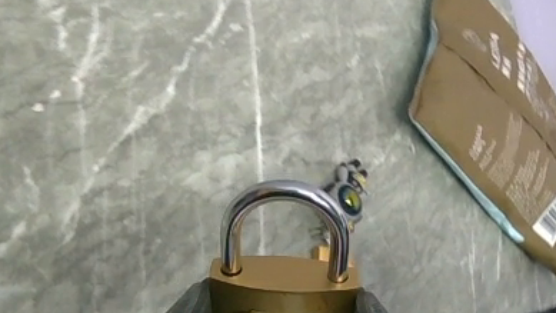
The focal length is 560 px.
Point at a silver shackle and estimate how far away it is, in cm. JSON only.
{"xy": [272, 190], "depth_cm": 13.3}
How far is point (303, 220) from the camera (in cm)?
35.1
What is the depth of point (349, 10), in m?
0.409
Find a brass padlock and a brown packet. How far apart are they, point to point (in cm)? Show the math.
Brass padlock: at (283, 310), depth ≈ 13.9 cm
Brown packet: at (488, 110), depth ≈ 47.0 cm
Gap across the image ≈ 19.9 cm
Depth gap = 47.0 - 13.9 = 33.1 cm
Straight-line distance = √(gap across the image² + depth gap²) = √(19.9² + 33.1²) = 38.6 cm
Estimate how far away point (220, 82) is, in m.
0.319
